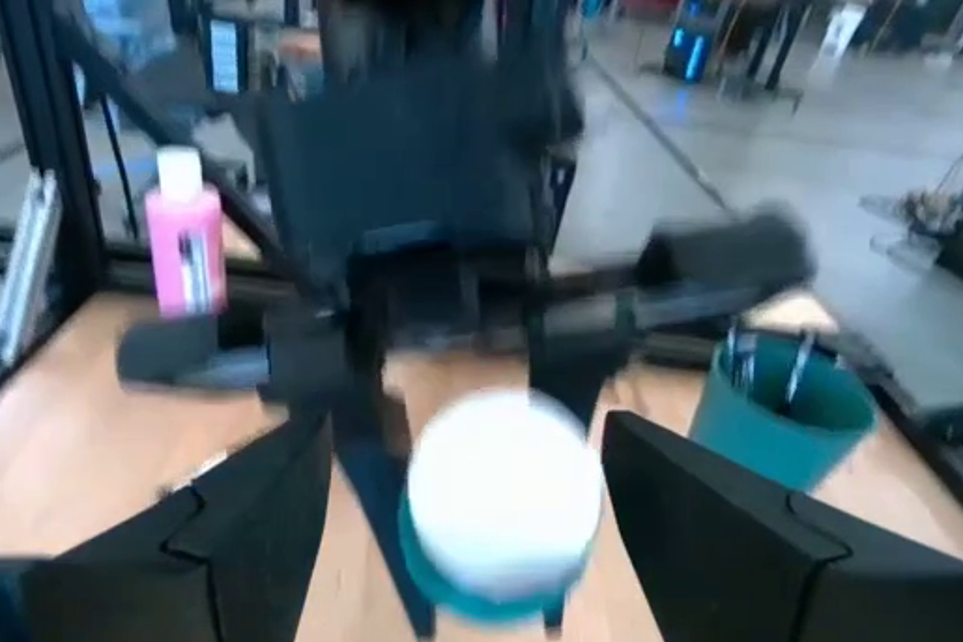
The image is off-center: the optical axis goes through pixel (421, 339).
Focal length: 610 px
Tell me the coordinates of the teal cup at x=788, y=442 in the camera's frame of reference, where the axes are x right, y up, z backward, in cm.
[19.3, -5.8, -31.5]
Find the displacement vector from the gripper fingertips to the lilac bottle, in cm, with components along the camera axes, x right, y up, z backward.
[-16.7, 10.5, -29.8]
